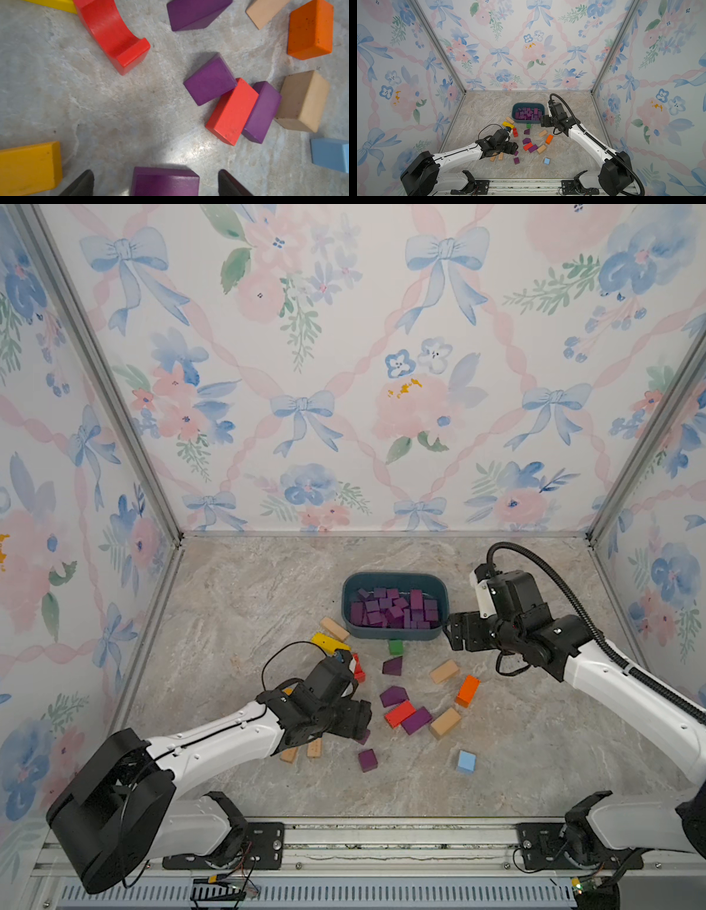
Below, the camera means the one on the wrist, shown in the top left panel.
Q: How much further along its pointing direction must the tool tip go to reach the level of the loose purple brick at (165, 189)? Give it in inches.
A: Roughly 0.4 in.
